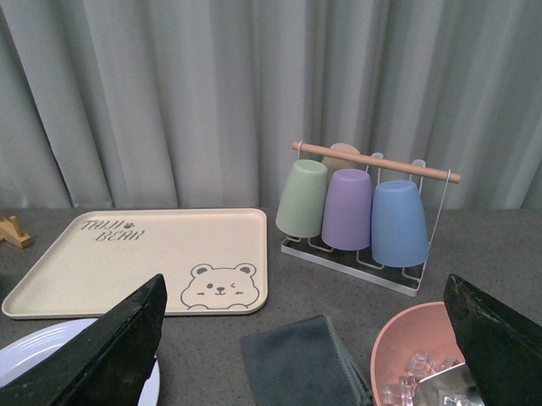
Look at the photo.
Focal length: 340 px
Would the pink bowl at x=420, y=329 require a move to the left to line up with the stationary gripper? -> Yep
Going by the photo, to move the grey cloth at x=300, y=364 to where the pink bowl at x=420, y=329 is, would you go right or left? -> right
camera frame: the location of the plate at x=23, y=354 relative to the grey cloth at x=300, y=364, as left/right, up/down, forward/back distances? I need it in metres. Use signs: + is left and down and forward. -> (+0.324, -0.012, -0.005)
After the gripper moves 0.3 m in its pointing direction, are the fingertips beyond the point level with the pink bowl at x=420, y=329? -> Yep
